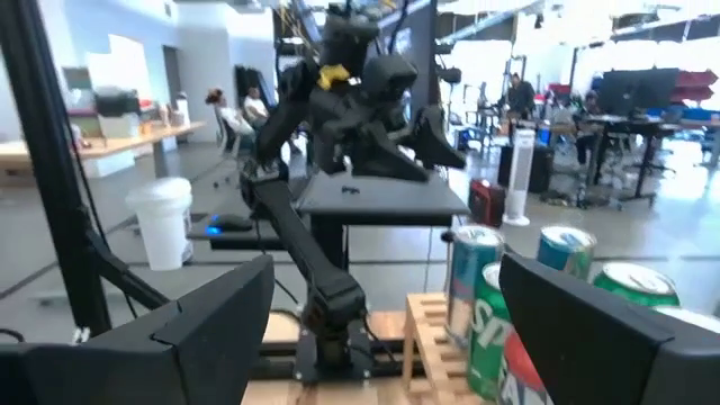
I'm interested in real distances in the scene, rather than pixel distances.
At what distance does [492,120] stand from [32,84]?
4.962m

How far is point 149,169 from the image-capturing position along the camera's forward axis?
5.114 metres

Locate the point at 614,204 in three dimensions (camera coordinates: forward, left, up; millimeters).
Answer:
(3785, -2715, 6)

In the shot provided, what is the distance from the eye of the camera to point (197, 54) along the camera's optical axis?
5105 millimetres

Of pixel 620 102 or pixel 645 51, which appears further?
pixel 645 51

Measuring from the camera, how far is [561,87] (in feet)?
14.727

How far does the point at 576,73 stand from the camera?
4486 mm

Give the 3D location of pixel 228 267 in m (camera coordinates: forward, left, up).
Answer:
(2.644, 0.929, -0.455)

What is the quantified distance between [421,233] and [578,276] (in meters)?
2.860

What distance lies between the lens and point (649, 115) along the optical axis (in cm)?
372.5

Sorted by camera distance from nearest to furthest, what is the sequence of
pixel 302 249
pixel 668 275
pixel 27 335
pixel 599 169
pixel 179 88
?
pixel 302 249 → pixel 27 335 → pixel 668 275 → pixel 599 169 → pixel 179 88

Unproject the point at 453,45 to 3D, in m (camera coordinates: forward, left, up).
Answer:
(4.533, -1.220, 1.994)

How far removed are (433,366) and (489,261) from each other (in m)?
0.128

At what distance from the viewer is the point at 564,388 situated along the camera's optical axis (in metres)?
0.079

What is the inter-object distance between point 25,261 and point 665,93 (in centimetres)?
561.6

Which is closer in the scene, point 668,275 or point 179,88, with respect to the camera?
point 668,275

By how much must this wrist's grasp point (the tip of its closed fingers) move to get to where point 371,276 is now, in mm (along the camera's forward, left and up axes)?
(2391, -94, -472)

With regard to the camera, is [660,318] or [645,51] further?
[645,51]

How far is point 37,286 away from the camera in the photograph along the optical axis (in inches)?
91.13

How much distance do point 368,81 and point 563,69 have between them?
203.57 inches

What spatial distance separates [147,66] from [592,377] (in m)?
6.004

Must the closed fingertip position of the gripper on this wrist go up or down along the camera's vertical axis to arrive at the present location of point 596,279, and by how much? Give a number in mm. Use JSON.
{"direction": "down", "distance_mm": 52}

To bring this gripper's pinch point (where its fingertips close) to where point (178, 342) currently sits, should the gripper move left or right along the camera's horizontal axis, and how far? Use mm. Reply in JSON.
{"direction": "left", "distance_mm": 40}

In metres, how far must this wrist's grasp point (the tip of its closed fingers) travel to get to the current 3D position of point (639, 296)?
0.307

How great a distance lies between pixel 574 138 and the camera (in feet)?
15.152

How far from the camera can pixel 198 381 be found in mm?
66

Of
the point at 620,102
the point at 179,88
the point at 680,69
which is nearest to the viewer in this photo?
the point at 680,69
